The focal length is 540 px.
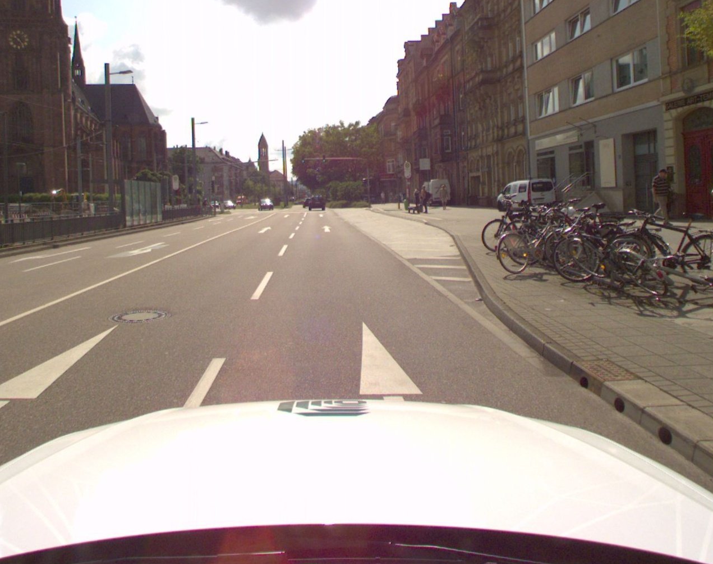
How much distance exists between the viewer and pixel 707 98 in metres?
18.9

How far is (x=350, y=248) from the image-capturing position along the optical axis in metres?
15.7

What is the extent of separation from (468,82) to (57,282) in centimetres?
3836

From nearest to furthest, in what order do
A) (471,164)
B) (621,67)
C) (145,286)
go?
(145,286)
(621,67)
(471,164)

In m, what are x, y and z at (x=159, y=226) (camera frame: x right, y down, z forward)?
(-12.69, -3.50, 33.85)

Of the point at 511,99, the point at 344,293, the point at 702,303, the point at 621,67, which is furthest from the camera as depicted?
the point at 511,99

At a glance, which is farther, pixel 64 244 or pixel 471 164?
pixel 471 164

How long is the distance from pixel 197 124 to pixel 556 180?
30.7 m

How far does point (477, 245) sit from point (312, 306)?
23.8 ft

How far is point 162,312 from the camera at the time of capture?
7.33 metres

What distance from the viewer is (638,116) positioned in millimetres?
23211

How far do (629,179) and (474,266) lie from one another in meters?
18.1

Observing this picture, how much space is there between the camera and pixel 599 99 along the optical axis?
2596 cm

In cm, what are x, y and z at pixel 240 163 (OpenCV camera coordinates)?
(-1255, -1254, 5648)

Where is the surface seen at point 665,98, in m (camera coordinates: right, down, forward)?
(11.68, -6.95, 20.86)

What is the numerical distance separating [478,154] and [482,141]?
7.37 feet

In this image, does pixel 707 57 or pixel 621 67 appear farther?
pixel 621 67

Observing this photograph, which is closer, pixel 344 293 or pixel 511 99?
pixel 344 293

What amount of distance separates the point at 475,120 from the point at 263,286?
40.2 m

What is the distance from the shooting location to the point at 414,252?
554 inches

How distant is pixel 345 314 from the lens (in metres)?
7.23

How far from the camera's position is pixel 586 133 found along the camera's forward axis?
2763 centimetres

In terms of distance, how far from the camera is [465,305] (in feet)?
25.4
